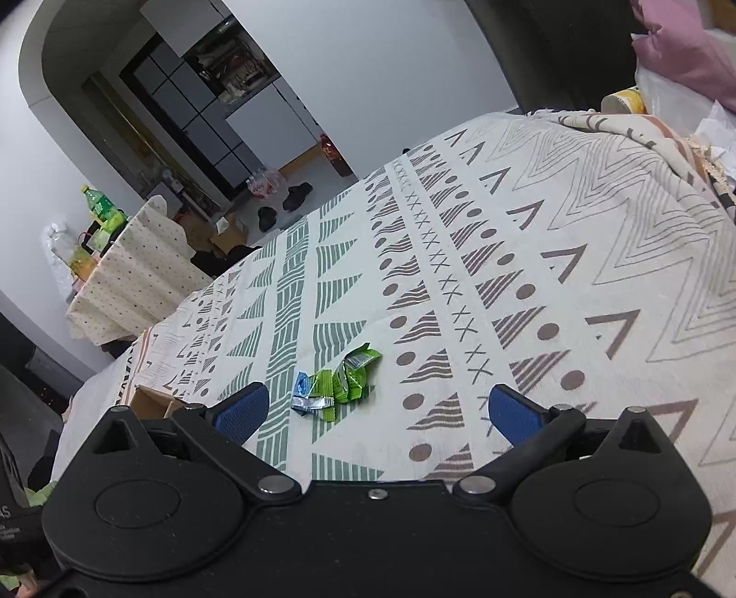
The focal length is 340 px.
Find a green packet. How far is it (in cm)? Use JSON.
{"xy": [351, 376], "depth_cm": 29.0}
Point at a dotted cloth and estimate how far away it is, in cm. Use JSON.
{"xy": [144, 275], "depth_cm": 87.3}
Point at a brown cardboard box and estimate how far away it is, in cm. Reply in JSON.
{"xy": [149, 403], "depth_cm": 38.1}
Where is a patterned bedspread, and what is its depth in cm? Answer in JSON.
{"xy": [558, 256], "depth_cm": 27.0}
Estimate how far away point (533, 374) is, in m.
0.22
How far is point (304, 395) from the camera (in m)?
0.30
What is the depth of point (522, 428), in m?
0.10
